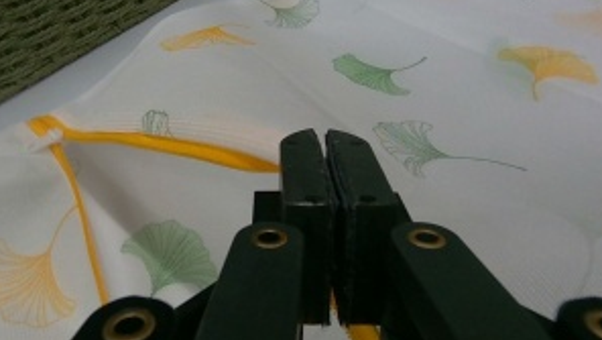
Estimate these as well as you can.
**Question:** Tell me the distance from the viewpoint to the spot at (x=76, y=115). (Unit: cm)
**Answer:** 27.4 cm

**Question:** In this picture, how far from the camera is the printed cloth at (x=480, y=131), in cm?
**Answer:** 24.5 cm

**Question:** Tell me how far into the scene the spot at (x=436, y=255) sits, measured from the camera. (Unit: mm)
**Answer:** 68 mm

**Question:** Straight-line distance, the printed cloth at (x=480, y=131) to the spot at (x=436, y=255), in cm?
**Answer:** 19.7 cm

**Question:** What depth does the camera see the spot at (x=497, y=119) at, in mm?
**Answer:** 250 mm

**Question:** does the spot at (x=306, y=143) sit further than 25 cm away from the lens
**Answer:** Nope

